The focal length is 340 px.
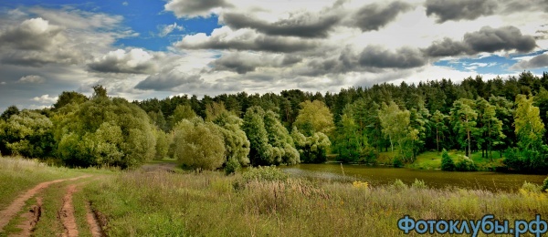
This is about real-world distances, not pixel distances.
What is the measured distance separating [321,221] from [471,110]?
61.2 meters

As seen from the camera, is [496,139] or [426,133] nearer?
[496,139]

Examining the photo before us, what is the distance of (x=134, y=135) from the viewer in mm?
37094

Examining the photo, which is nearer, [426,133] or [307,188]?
[307,188]

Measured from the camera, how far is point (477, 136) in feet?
195

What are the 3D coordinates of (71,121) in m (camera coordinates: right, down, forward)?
(-22.87, 0.36, 38.84)

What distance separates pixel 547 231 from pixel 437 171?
48.0 meters

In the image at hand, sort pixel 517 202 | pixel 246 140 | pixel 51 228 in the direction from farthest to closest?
1. pixel 246 140
2. pixel 517 202
3. pixel 51 228

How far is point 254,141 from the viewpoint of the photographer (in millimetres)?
62406

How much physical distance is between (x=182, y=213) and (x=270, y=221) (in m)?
2.79

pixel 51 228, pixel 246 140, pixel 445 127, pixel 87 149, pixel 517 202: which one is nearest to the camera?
pixel 51 228

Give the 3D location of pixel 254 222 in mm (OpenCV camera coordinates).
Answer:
(-503, 2677, 8797)

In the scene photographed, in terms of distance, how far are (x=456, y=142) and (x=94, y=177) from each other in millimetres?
66689

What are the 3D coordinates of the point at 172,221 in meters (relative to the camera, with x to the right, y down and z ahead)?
(-2.87, 2.90, 9.69)

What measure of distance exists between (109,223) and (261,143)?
52640mm

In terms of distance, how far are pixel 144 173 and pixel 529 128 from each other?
188 ft

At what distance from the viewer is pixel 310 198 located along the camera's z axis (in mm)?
13281

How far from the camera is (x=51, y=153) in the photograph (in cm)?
4153

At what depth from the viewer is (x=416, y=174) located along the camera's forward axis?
49.0 meters

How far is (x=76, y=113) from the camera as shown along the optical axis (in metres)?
38.8

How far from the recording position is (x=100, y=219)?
10914 millimetres

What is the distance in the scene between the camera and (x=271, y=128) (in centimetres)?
6812

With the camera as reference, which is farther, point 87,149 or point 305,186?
point 87,149
